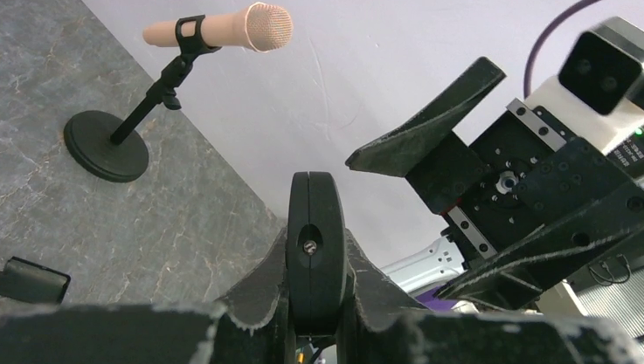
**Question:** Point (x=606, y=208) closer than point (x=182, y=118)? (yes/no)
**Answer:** yes

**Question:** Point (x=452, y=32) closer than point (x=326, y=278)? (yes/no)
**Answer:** no

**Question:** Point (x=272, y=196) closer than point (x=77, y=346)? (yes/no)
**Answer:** no

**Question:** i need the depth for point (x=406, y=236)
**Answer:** 0.835 metres

